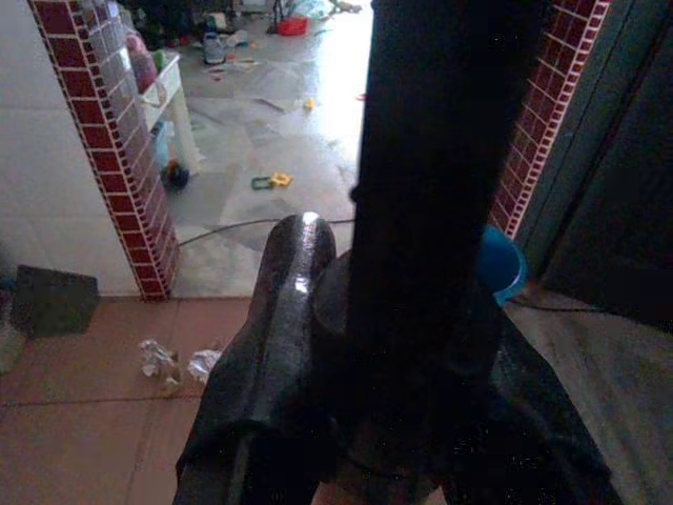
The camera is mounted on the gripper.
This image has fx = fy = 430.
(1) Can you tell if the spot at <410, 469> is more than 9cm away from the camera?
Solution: No.
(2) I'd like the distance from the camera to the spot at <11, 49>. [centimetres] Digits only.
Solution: 66.8
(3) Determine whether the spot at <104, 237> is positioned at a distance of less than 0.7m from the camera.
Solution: No.
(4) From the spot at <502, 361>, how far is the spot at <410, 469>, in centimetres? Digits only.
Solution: 2.2
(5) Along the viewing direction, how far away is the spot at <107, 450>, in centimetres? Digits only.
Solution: 79.8
